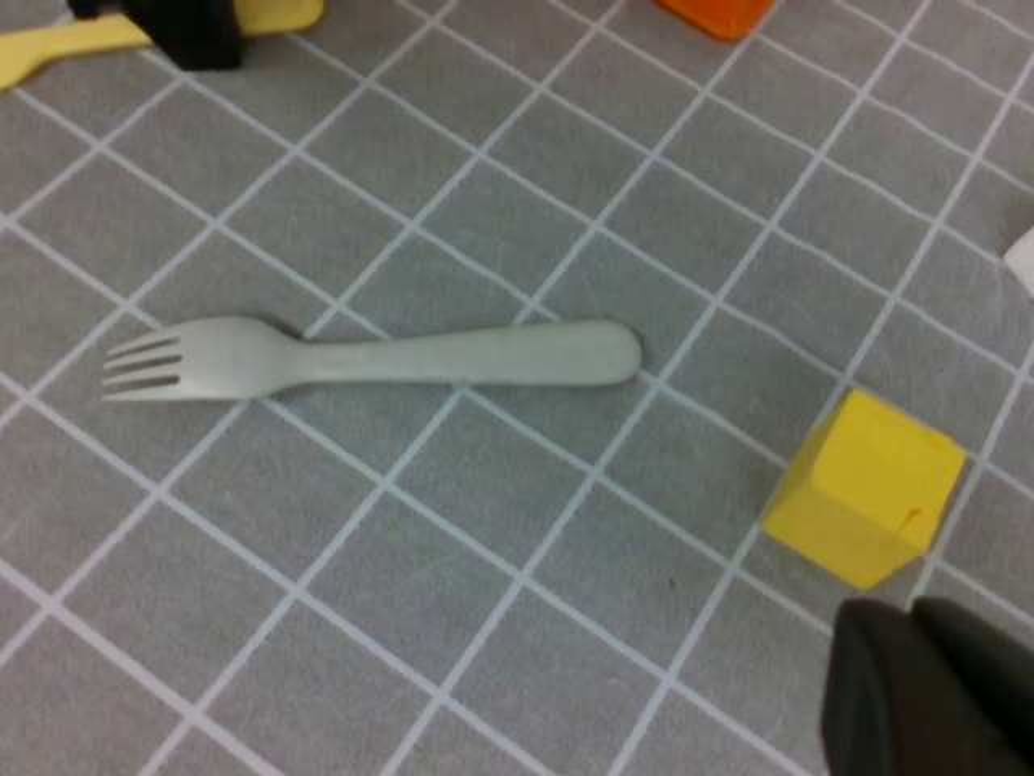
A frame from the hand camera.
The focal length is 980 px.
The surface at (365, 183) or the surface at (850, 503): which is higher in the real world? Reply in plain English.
It's the surface at (850, 503).

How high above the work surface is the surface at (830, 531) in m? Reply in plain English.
It's 0.020 meters up.

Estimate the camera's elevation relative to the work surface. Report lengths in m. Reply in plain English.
It's 0.262 meters up.

